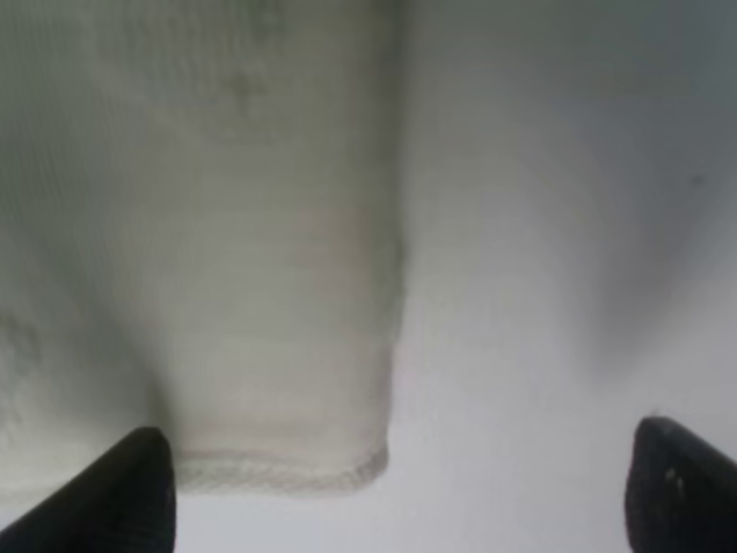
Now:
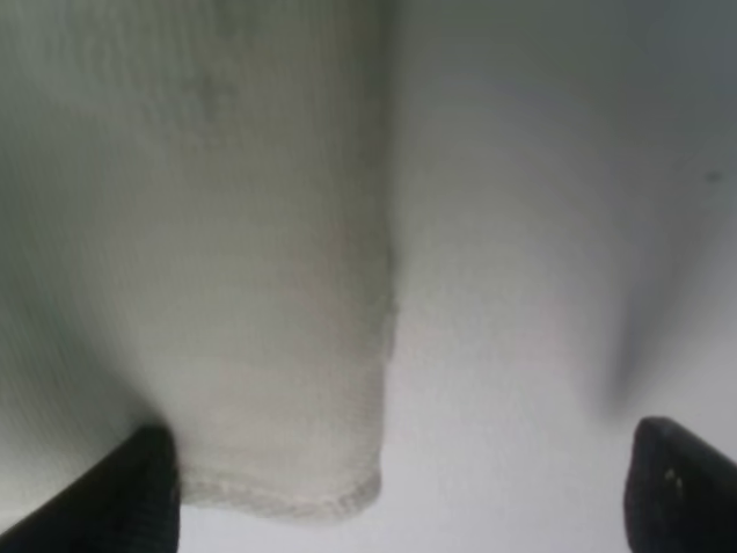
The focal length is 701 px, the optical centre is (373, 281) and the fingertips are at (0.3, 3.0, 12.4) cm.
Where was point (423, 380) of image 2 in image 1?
[428, 360]
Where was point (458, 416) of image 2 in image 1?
[460, 394]
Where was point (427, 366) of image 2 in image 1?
[432, 347]
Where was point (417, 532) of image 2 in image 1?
[422, 505]
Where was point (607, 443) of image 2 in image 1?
[602, 419]
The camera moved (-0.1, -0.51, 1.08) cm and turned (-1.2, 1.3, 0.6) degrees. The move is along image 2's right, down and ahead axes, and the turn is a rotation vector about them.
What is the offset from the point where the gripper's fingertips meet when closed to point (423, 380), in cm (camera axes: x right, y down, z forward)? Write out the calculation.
Same point in image 1: (428, 360)
Lens distortion: small
Without the rotation = (428, 360) rotated by (1.2, -1.3, -0.6) degrees = (413, 345)
Parallax in y = 345 − 380 = -35 px
Pixels from centre = 345 − 281 = 64 px
Depth = (focal length × move down − pixels from centre × move ahead) ÷ parallax = (701 × (-0.51) − 64 × 1.08) ÷ (-35) = (-357.51 − 69.12) ÷ (-35) = -426.63 ÷ (-35) = 12.2 cm
Right of the camera = (x − centre x) × depth ÷ focal length = (423 − 373) × 12.2 ÷ 701 = 0.9 cm
Down from the camera = (y − centre y) × depth ÷ focal length = (380 − 281) × 12.2 ÷ 701 = 1.7 cm
Offset = (right, down, depth) − fingertips = (0.9, 1.7, 12.2) − (0.3, 3.0, 12.4) = (0.6, -1.3, -0.2) cm
Between the fingers? maybe
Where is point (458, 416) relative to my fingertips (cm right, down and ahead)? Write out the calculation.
Same point in image 1: (460, 394)
Lens distortion: small
Without the rotation = (460, 394) rotated by (1.2, -1.3, -0.6) degrees = (445, 378)
Parallax in y = 378 − 416 = -38 px
Pixels from centre = 378 − 281 = 97 px
Depth = (focal length × move down − pixels from centre × move ahead) ÷ parallax = (701 × (-0.51) − 97 × 1.08) ÷ (-38) = (-357.51 − 104.76) ÷ (-38) = -462.27 ÷ (-38) = 12.2 cm
Right of the camera = (x − centre x) × depth ÷ focal length = (458 − 373) × 12.2 ÷ 701 = 1.5 cm
Down from the camera = (y − centre y) × depth ÷ focal length = (416 − 281) × 12.2 ÷ 701 = 2.3 cm
Offset = (right, down, depth) − fingertips = (1.5, 2.3, 12.2) − (0.3, 3.0, 12.4) = (1.2, -0.7, -0.2) cm
Between the fingers? yes
